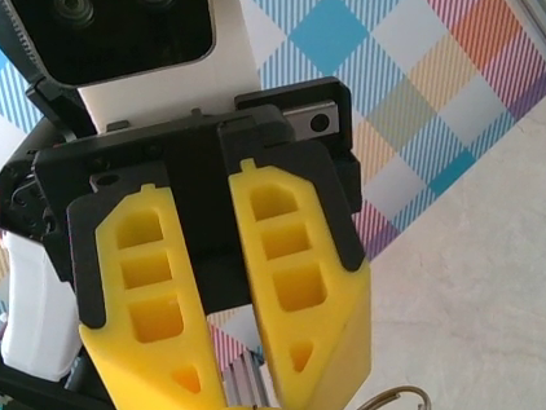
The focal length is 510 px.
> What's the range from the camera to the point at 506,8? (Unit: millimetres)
798 millimetres or so.
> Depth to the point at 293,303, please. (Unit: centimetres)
Depth: 11.3 centimetres.
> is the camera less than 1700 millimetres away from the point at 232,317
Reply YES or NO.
YES.
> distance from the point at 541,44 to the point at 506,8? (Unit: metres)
Estimated: 0.088 metres.
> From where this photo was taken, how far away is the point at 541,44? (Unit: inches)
Close to 32.7 inches.
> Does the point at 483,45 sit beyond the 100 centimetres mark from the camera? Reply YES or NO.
NO.
